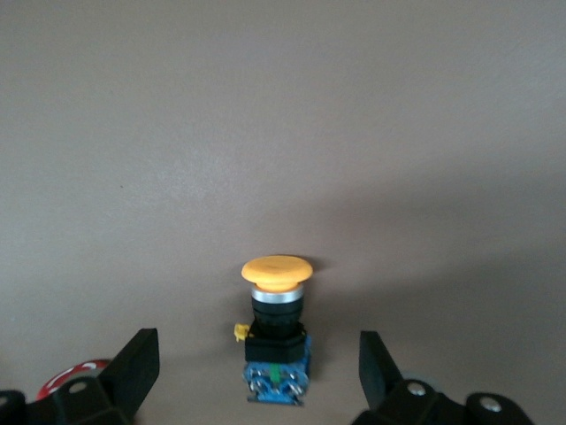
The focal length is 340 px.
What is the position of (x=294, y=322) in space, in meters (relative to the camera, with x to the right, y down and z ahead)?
(0.005, 0.061, 0.191)

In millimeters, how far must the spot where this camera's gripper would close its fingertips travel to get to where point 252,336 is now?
28

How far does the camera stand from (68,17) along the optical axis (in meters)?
0.217

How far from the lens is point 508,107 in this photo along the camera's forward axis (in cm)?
18.8

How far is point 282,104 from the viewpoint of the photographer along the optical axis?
0.669ft

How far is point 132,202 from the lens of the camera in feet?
0.727

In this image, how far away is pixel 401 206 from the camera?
0.200 m

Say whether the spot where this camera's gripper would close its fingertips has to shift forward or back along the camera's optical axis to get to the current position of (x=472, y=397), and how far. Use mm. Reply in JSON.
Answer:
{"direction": "back", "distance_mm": 64}

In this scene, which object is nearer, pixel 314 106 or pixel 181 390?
pixel 314 106

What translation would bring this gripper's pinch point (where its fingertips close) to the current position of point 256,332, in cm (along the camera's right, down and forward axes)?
(-0.6, 0.7, 2.8)

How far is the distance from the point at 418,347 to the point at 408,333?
0.011 m

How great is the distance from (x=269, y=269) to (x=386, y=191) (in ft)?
0.268

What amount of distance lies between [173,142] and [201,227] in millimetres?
56

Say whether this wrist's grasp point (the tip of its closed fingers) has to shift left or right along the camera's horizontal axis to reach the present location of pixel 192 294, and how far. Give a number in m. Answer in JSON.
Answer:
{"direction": "left", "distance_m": 0.049}

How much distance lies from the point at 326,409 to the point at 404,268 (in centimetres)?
10.3

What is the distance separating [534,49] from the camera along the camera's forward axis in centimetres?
18.4

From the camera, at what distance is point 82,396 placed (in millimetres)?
101

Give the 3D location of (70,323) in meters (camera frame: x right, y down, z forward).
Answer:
(-0.149, 0.076, 0.235)

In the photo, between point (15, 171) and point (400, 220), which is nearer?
point (400, 220)

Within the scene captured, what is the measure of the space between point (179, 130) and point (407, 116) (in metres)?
0.138

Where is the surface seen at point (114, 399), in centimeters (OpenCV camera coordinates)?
(-5.7, 6.2, 11.3)

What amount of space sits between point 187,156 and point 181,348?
126 millimetres

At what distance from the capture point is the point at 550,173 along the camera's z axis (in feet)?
0.615

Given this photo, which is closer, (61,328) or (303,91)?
(303,91)

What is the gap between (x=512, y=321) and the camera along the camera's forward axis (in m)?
0.196
